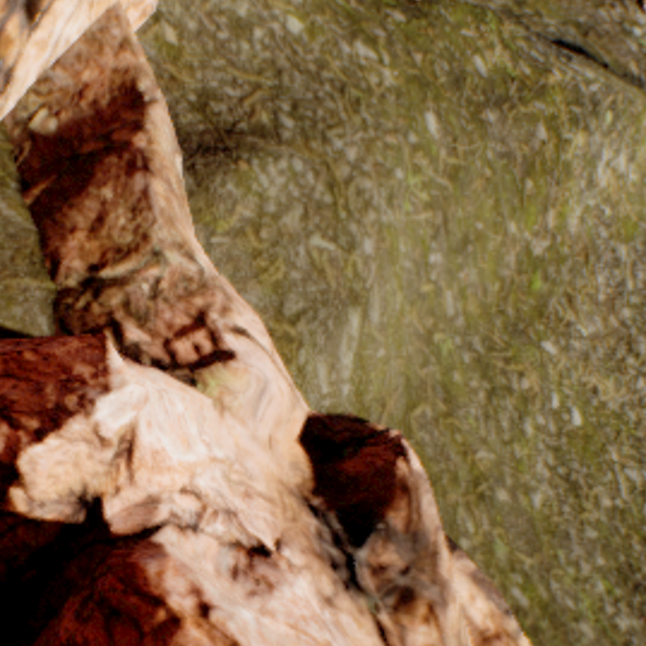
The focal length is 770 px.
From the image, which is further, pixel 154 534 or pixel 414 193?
pixel 414 193

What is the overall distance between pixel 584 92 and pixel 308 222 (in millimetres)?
26445

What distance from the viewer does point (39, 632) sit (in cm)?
1082

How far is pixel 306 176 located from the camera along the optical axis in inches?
1033

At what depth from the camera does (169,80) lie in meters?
25.5

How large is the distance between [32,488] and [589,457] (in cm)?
2964

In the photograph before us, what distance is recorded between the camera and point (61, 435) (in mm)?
12387

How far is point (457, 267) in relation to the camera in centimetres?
3383

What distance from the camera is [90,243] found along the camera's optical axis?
19137mm

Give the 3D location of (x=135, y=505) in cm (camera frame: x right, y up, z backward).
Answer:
(-344, -333, -1339)

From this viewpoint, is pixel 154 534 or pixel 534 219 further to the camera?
pixel 534 219

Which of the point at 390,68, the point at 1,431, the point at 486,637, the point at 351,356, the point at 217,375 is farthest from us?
the point at 390,68

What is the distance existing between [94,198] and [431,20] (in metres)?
24.3

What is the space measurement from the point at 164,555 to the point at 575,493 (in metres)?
27.0

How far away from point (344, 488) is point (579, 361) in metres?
22.6

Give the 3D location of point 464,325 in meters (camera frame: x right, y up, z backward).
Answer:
(5.56, -0.37, -33.44)

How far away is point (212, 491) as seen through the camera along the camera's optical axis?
1534 cm

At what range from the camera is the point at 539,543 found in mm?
29992

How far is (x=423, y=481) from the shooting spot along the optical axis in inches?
826

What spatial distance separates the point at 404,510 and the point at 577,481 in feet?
55.9

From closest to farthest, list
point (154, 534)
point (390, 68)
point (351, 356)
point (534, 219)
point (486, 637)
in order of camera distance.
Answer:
1. point (154, 534)
2. point (486, 637)
3. point (351, 356)
4. point (390, 68)
5. point (534, 219)

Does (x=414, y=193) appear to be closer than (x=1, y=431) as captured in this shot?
No

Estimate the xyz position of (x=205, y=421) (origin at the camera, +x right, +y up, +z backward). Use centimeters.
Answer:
(-262, -219, -1657)
